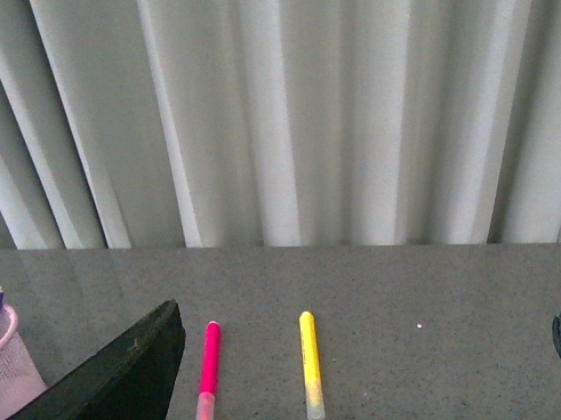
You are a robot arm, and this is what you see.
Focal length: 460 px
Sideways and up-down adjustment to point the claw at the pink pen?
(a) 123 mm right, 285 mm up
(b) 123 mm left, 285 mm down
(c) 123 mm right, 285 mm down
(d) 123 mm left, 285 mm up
(b) 123 mm left, 285 mm down
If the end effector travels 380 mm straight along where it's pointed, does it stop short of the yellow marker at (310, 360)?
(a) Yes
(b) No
(b) No
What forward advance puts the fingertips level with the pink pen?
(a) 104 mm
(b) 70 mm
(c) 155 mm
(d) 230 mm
(d) 230 mm
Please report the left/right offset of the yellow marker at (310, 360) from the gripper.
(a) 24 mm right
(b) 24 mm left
(b) 24 mm left
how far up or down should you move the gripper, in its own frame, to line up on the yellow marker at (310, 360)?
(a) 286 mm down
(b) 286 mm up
(a) 286 mm down
